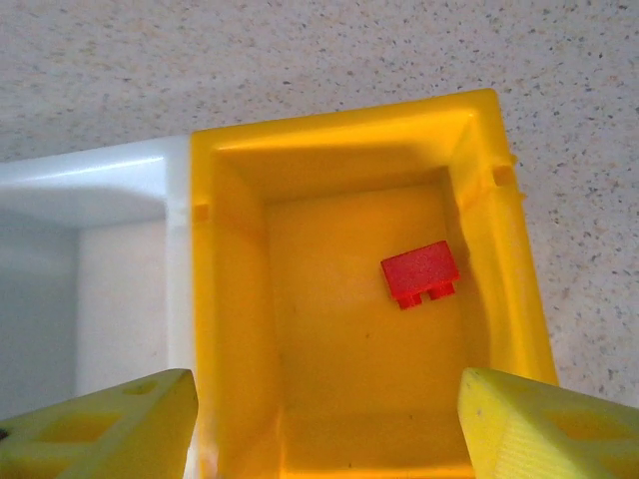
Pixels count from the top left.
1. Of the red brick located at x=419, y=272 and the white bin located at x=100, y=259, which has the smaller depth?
red brick
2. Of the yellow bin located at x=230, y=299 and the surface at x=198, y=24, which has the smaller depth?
yellow bin located at x=230, y=299
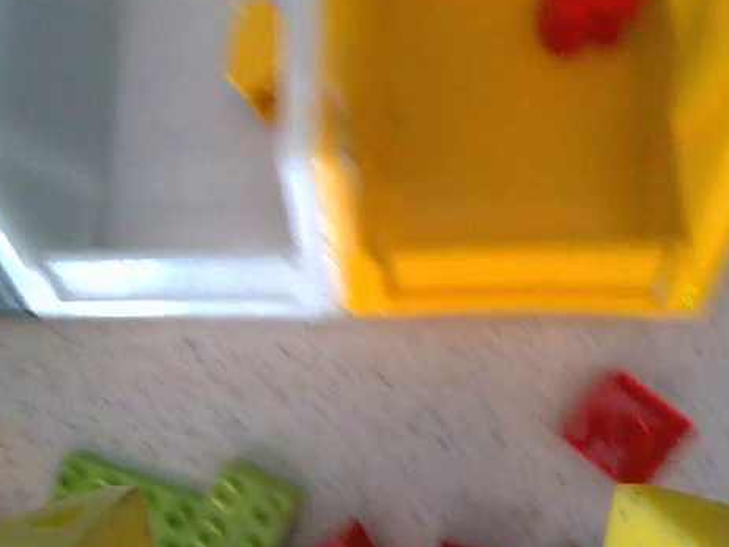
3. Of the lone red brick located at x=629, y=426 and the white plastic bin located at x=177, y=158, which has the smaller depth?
lone red brick
